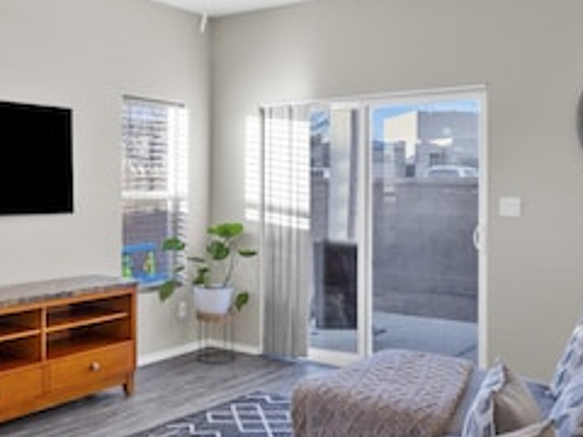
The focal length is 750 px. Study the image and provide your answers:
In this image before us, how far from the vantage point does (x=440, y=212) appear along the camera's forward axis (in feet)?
17.1

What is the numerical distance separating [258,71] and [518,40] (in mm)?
1979

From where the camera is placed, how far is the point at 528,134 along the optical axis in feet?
15.7

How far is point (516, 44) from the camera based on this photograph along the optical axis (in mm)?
4792

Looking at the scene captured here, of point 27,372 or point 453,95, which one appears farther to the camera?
point 453,95

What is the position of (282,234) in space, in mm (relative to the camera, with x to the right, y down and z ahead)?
(-85, 115, 5808)

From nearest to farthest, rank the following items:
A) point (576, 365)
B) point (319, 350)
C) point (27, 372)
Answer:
point (576, 365), point (27, 372), point (319, 350)

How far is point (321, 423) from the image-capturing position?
10.0ft

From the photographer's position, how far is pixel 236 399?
15.4 feet

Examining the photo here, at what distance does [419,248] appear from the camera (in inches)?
210

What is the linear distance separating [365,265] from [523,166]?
4.45ft

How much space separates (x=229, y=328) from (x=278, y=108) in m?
1.82

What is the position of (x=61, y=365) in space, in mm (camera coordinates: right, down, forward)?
(-1327, 840, 4227)

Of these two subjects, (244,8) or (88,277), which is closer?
(88,277)

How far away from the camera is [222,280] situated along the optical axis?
6.02m

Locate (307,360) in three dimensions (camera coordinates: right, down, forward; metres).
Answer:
(0.10, 1.07, 5.76)

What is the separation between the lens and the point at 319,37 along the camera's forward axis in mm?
5565

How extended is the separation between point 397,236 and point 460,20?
153 cm

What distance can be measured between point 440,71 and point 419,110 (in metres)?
0.32

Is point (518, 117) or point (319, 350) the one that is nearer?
point (518, 117)

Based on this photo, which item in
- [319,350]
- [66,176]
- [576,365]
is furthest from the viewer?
[319,350]

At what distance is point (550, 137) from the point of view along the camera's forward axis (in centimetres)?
470

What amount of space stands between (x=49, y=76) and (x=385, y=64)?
2296 millimetres
